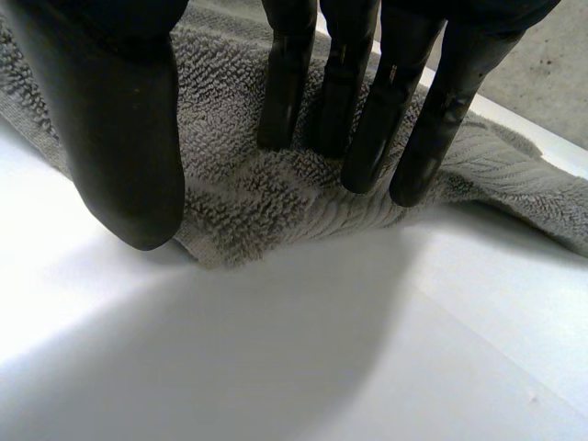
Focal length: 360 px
Is it point 522,44 or point 489,315 that's closer to the camera? point 489,315
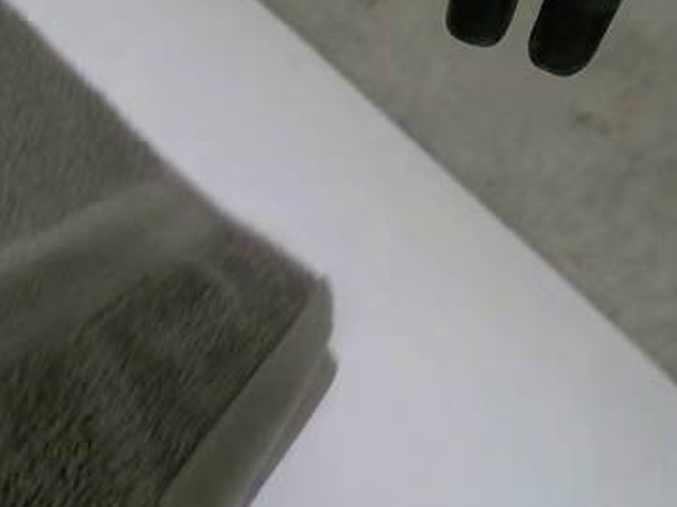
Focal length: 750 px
Is it point 347,16 or point 642,500 that's closer to the camera? point 642,500
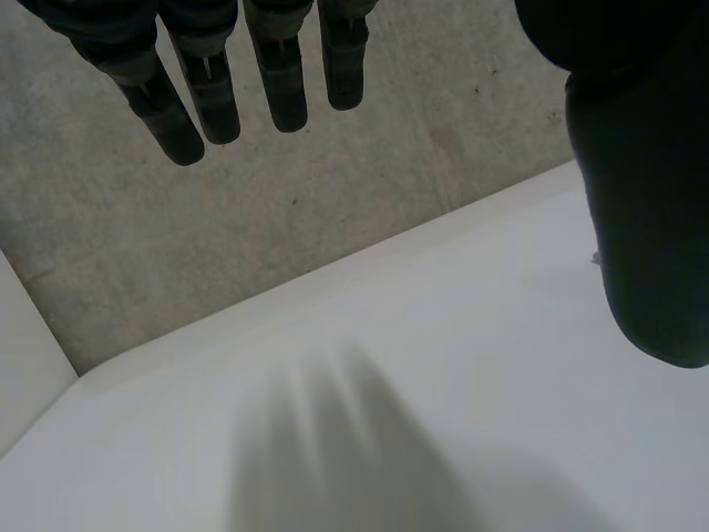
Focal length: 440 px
Is it point 525,297 or point 280,252 that's closer to the camera? point 525,297
